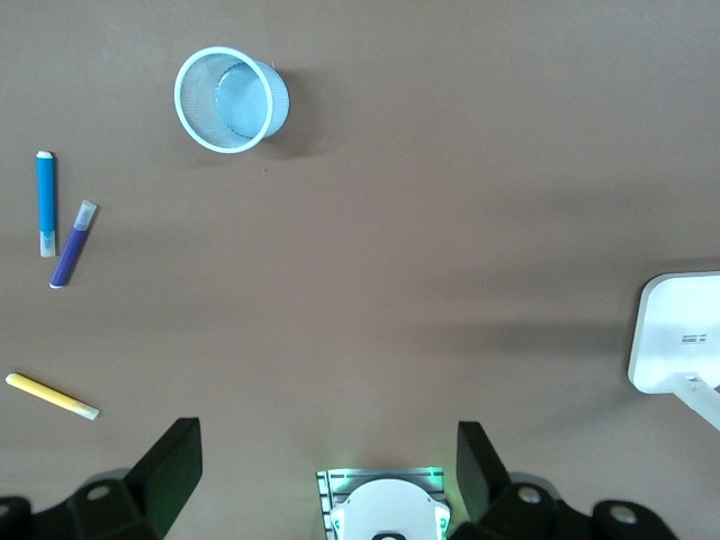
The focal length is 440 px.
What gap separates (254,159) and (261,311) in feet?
0.645

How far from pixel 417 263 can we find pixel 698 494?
0.580 m

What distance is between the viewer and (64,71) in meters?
0.477

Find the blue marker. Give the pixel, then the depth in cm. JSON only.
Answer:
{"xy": [45, 203], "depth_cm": 52.4}

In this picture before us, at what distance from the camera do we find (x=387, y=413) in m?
0.630

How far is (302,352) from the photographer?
0.597 metres

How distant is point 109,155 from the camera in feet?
1.671

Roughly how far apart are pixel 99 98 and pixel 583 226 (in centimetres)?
57.9

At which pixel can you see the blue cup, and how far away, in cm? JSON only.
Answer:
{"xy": [227, 100], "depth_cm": 47.7}

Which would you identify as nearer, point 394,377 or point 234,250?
point 234,250

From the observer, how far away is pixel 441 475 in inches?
26.38

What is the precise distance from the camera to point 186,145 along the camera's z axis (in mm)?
501

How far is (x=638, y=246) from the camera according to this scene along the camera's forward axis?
20.61 inches

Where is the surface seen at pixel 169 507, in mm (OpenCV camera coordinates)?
(-56, 68, 125)

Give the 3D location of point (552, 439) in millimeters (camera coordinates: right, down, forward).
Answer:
(280, 247, 636)

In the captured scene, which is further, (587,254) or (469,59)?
(587,254)

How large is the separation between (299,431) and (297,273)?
254 millimetres

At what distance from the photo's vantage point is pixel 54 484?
0.710 meters

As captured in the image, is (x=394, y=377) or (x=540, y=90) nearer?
(x=540, y=90)
